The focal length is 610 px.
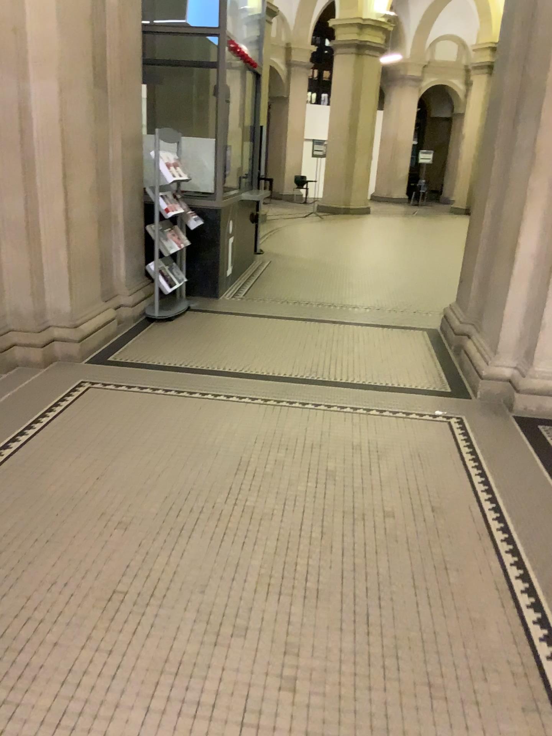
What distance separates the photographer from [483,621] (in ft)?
6.81

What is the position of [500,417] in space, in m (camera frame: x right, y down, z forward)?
(1.41, 0.36, 3.81)

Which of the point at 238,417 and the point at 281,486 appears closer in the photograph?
the point at 281,486

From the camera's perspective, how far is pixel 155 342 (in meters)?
4.78

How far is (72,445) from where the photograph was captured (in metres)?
3.10

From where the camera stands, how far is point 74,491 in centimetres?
269

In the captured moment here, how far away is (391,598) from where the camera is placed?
216 cm

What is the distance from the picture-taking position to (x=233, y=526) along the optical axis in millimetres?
2521

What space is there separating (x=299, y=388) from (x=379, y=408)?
55cm

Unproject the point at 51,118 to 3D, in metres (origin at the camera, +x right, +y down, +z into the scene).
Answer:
(-1.41, -1.53, 3.84)

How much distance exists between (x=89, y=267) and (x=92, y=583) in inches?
112

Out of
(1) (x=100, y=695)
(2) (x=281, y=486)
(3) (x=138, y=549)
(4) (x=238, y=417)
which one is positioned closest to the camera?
(1) (x=100, y=695)

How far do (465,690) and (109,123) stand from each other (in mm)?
4541

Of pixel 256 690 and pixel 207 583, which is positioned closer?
pixel 256 690

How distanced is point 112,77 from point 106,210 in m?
1.02

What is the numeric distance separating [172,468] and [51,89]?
2.54 metres

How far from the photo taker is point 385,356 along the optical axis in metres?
4.70

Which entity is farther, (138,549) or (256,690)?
(138,549)

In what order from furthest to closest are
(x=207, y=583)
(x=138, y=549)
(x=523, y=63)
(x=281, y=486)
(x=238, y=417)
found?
1. (x=523, y=63)
2. (x=238, y=417)
3. (x=281, y=486)
4. (x=138, y=549)
5. (x=207, y=583)

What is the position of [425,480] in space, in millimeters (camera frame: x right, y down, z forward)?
(739, 590, 2992)

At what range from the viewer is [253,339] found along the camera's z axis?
494cm

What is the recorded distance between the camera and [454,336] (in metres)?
4.80

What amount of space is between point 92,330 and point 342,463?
2.35m
